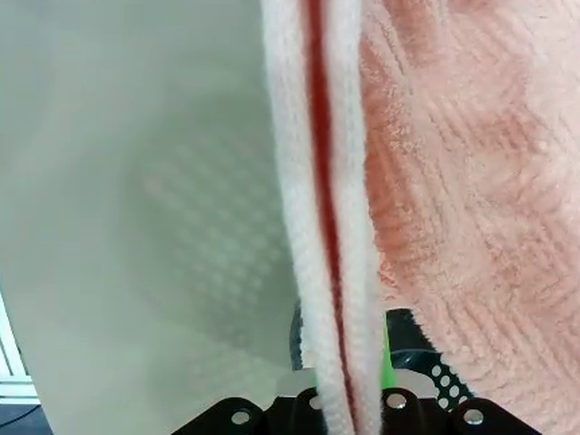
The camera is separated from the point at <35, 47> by 0.415m.
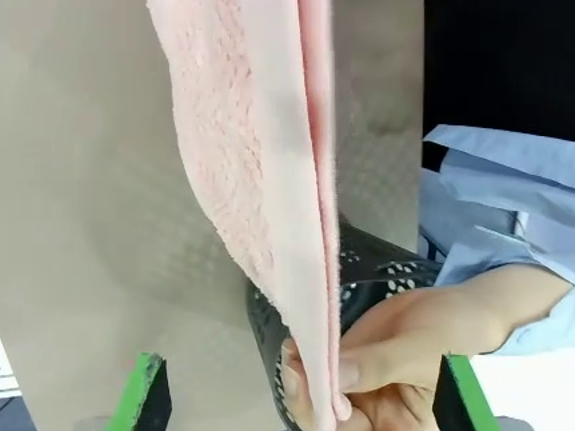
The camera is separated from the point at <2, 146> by 0.467m.
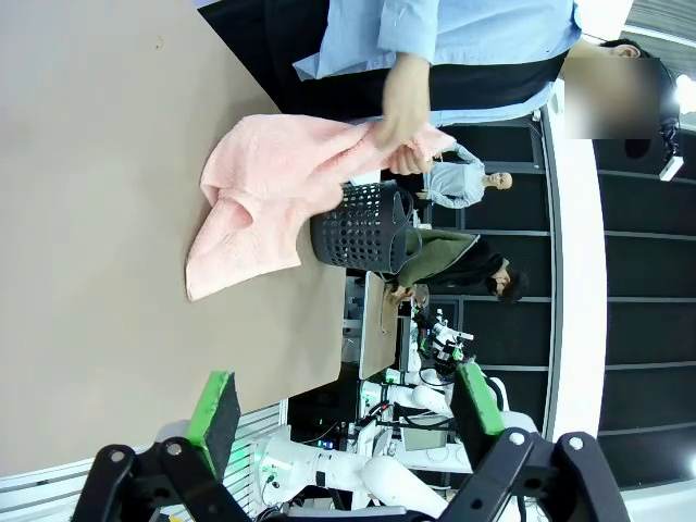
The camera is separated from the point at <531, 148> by 4.969m.
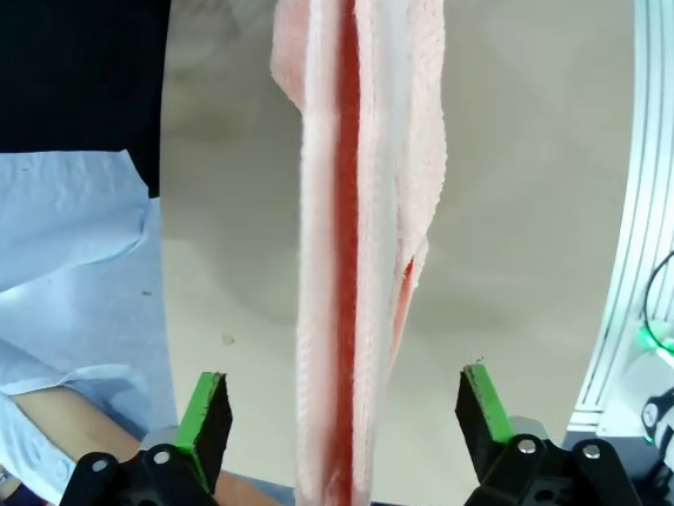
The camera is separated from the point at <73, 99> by 0.385m.
